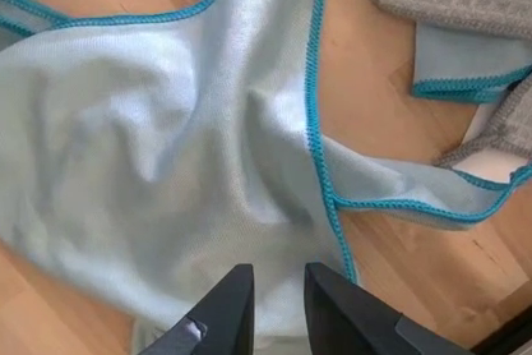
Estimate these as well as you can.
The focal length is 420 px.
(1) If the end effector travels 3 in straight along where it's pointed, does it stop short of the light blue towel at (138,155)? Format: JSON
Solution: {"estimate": true}
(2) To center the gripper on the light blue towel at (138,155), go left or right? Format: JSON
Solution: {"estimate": "left"}
